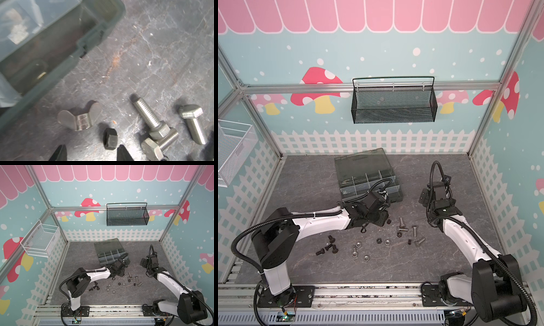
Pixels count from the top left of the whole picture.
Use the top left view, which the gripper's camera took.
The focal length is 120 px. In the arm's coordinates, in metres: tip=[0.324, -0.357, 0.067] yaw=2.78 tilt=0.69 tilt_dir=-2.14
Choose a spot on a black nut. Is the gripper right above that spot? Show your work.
Black nut: pixel (110, 141)
Going straight down, the gripper lands at: (82, 138)
Gap right in the image ≈ 0.030 m
Gap up in the image ≈ 0.001 m
Image right, in the arm's axes = (cos(yaw), sin(yaw)) = (cos(2.78), sin(2.78)) = (-0.935, 0.354)
Image up, in the arm's axes = (-sin(yaw), cos(yaw)) = (-0.354, -0.935)
Move = gap right × image right + gap up × image up = 0.030 × (-0.935, 0.354) + 0.001 × (-0.354, -0.935) = (-0.028, 0.010) m
Goal = tip + move = (0.324, -0.357) + (-0.028, 0.010) = (0.296, -0.347) m
Distance to move = √((-0.028)² + 0.010²) = 0.030 m
Lined up (within 0.02 m)? 0.030 ≥ 0.02, so no
